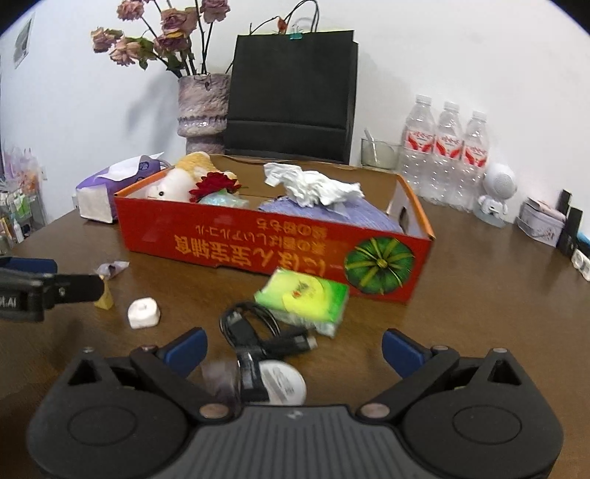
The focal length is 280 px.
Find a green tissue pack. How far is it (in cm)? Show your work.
Position in the image: (298, 298)
Opposite edges: (264, 287), (343, 312)
Span in the image = √((343 - 264)² + (312 - 287)²) = 83 px
Real span ≈ 6.6 cm
Distance from the camera = focal length × real span / span in the image = 280 × 6.6 / 83 = 22.3 cm
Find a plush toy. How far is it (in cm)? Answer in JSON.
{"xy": [193, 167], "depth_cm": 32.9}
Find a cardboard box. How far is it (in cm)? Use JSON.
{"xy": [205, 235], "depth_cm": 24.8}
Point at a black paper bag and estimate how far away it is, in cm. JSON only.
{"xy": [294, 90], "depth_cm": 44.5}
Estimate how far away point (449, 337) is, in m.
0.21
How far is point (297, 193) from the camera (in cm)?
27.2
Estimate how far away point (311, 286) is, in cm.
22.4
